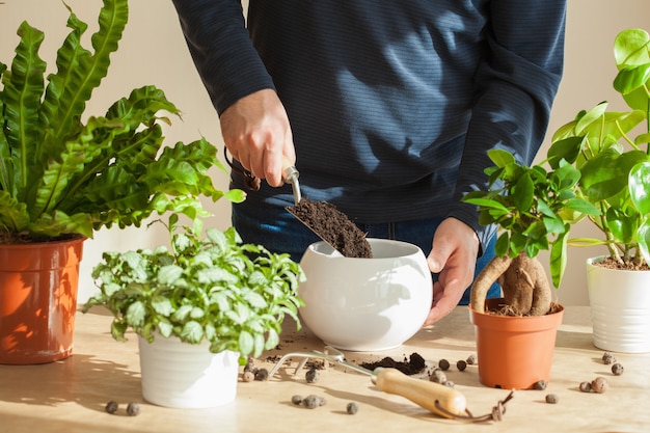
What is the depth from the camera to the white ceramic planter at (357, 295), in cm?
231.4
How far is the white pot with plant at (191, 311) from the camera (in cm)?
208.9
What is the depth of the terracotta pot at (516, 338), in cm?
220.3
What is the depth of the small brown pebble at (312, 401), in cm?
211.5
